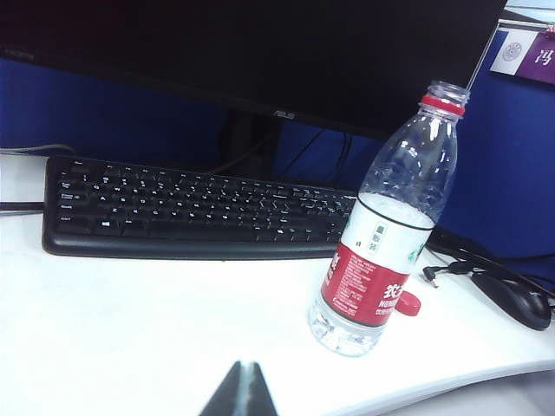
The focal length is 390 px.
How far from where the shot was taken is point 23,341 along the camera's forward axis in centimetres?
24.5

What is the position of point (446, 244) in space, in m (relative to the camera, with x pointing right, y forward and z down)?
(0.249, 0.609, 0.055)

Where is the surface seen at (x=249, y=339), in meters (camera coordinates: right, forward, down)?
(-0.028, 0.309, 0.102)

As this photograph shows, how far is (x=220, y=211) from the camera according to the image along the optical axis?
1.434 feet

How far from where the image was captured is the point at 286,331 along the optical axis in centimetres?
33.2

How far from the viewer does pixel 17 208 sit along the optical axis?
35.4cm

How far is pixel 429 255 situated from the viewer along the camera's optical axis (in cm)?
58.8

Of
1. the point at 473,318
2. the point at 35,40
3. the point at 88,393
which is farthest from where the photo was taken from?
the point at 473,318

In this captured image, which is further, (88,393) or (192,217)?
(192,217)

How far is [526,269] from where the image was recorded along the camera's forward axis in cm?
70.1

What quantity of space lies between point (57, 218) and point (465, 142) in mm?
779

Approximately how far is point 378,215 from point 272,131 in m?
0.29

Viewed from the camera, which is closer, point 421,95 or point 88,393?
point 88,393

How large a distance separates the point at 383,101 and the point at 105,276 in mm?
427

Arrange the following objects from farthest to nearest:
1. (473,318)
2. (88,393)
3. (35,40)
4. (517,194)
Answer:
(517,194)
(473,318)
(35,40)
(88,393)

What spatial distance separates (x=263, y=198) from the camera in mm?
498

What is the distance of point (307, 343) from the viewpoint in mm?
326

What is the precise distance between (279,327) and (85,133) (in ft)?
1.20

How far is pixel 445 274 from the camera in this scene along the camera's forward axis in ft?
1.77

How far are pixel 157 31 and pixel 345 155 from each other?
0.46 meters

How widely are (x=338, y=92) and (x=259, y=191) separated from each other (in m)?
0.17

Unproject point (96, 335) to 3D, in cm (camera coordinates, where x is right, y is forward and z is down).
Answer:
(-12.7, 26.7, 8.6)
